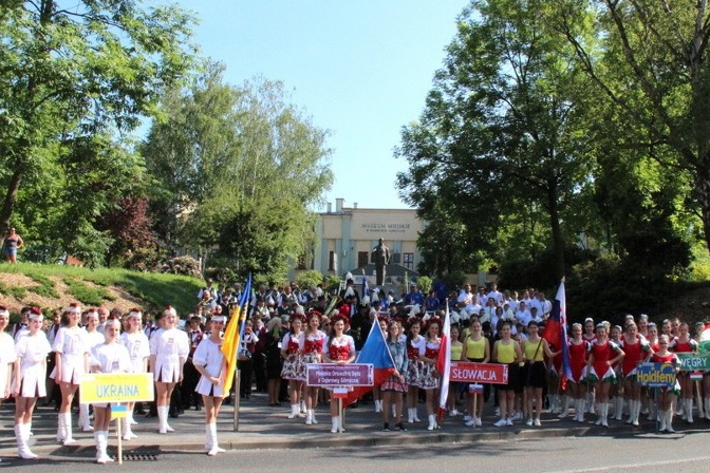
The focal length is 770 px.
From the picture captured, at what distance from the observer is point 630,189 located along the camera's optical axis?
117ft

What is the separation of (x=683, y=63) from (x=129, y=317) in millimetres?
21231

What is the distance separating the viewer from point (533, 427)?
13.9 meters

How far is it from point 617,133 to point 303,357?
55.8 ft

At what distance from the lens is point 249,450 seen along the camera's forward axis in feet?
37.6

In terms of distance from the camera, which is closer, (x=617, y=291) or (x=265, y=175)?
(x=617, y=291)

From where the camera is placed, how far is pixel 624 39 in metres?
26.5

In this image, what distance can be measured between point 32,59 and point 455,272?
144 ft

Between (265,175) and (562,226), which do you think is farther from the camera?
(265,175)

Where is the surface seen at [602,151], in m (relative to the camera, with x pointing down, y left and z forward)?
(-3.27, -9.50, 29.50)

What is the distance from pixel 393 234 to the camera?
262 feet

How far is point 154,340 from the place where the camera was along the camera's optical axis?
12.5 meters

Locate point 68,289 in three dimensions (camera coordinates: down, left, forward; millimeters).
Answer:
(1919, 10325, 27576)

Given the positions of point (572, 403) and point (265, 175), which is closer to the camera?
point (572, 403)

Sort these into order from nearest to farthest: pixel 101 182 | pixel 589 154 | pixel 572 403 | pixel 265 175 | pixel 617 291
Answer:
pixel 572 403
pixel 101 182
pixel 617 291
pixel 589 154
pixel 265 175

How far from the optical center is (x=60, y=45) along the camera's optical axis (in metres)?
18.6

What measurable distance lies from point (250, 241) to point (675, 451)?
33.4 meters

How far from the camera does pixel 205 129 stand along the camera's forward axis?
5092 cm

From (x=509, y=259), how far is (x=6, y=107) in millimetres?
29632

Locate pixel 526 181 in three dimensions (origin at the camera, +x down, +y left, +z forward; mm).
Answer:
(-2536, -7838, 35111)

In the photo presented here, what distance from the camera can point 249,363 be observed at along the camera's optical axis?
16.6 meters

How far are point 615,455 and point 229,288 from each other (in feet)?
61.7

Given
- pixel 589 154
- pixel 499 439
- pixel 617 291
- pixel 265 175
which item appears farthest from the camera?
pixel 265 175
